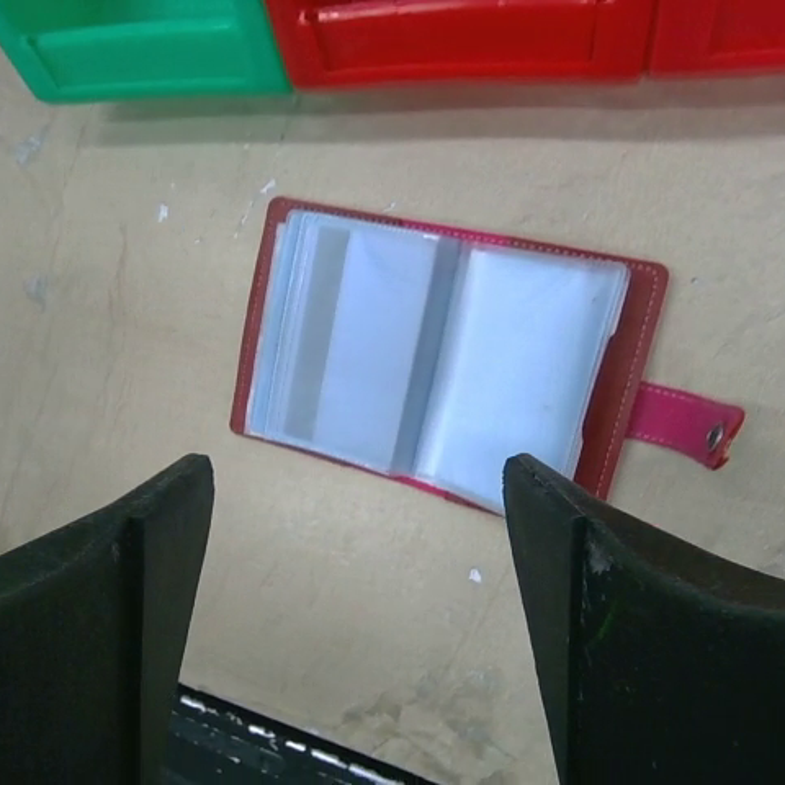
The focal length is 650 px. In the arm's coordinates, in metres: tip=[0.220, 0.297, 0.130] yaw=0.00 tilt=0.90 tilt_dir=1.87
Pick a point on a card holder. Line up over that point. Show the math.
Card holder: pixel (419, 352)
Spot straight below the gripper: (459, 429)
Offset right in the image: about -0.015 m
Offset up in the image: about 0.030 m
Image right, in the arm's axes = (cos(yaw), sin(yaw)) = (cos(0.00), sin(0.00)) = (1.000, 0.000)
Image up, in the arm's axes = (-sin(yaw), cos(yaw)) = (0.000, 1.000)
Move = offset right * image right + offset up * image up = -0.015 * (1.000, 0.000) + 0.030 * (0.000, 1.000) = (-0.015, 0.030) m
New position = tip + move = (0.220, 0.297) + (-0.015, 0.030) = (0.205, 0.327) m
Distance to move = sqrt((-0.015)^2 + 0.030^2) = 0.034 m
Lined up before the move (within 0.02 m)? 0.034 >= 0.02, so no
